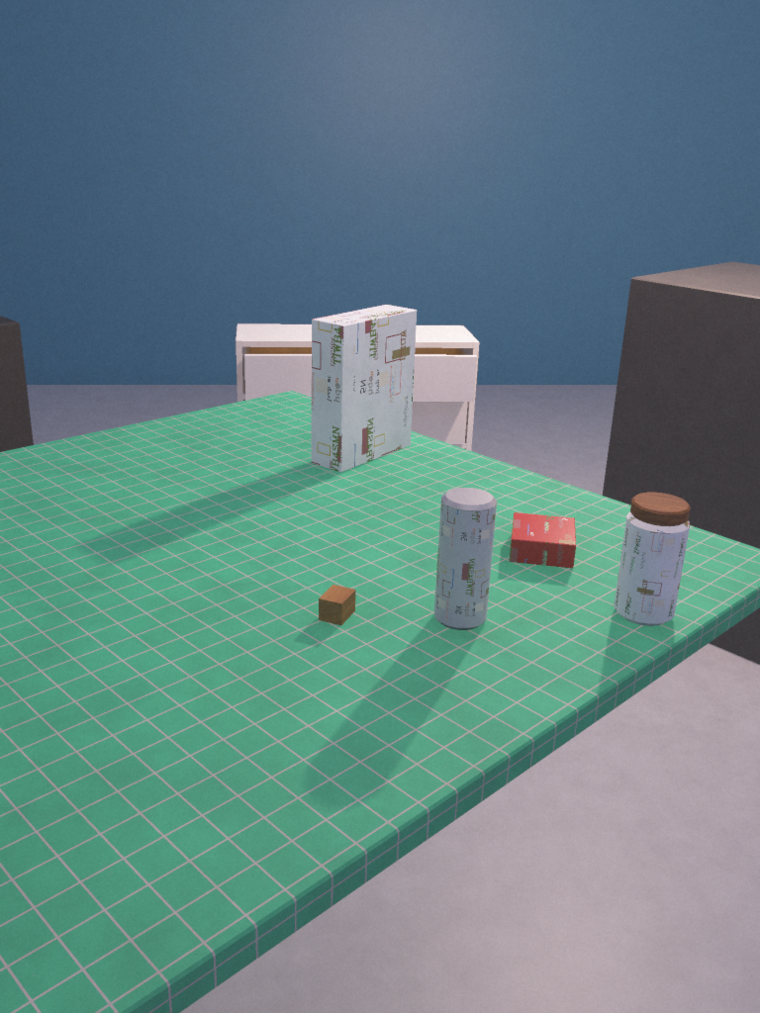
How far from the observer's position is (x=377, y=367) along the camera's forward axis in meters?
1.324

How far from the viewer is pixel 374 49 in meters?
4.013

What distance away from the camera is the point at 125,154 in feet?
13.295

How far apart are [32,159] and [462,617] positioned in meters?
3.829

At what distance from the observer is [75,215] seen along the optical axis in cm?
412.2

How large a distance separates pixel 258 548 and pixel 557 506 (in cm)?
40.7

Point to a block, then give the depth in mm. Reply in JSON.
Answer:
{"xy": [336, 604], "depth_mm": 917}

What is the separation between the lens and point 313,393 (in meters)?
1.312

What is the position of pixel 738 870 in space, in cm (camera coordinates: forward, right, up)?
(165.1, 63.4, -64.3)

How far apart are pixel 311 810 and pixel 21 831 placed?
0.659 feet

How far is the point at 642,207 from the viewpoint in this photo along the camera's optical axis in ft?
14.467

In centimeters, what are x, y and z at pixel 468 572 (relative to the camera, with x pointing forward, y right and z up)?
(89.5, 8.5, -6.3)

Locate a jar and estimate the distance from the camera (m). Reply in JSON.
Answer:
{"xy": [652, 558], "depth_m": 0.910}

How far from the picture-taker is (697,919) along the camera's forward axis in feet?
5.068

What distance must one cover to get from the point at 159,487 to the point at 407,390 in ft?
1.295

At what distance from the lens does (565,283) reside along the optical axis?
4505 mm

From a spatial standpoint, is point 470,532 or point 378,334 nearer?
point 470,532

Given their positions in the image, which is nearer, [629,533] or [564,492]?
[629,533]

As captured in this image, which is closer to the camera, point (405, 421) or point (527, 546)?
point (527, 546)
